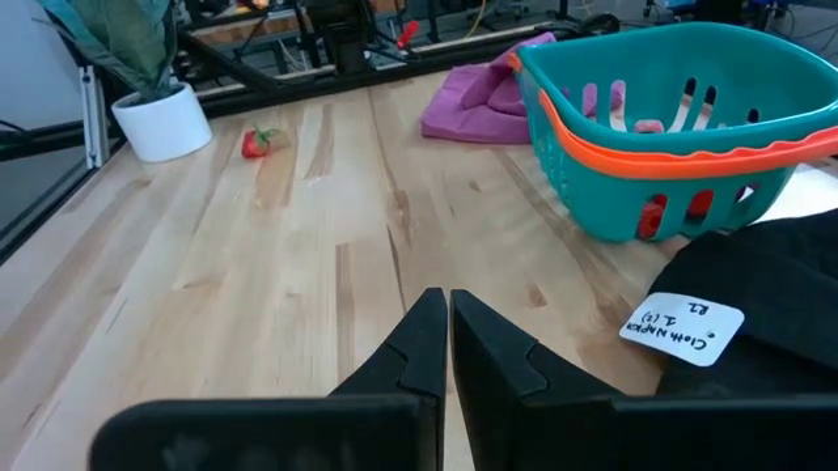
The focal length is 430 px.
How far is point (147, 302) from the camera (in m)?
0.322
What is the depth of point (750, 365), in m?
0.186
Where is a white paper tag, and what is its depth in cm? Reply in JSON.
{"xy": [681, 329], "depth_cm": 20.9}
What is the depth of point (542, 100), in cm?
28.6
